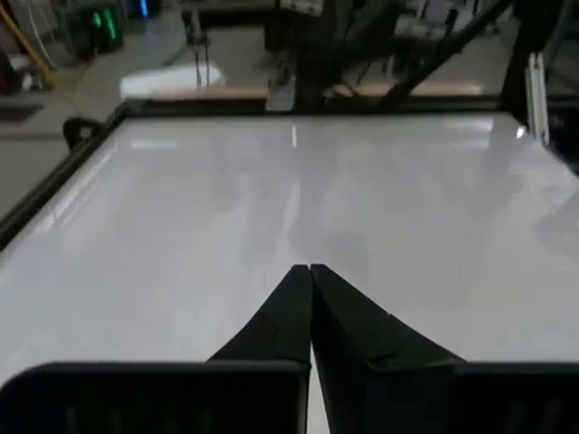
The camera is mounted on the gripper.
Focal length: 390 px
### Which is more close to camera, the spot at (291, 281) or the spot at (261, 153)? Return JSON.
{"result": "spot at (291, 281)"}

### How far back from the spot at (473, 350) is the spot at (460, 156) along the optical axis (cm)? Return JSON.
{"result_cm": 27.1}

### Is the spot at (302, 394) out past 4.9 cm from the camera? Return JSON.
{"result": false}

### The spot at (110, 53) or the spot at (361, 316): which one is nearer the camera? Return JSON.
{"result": "spot at (361, 316)"}

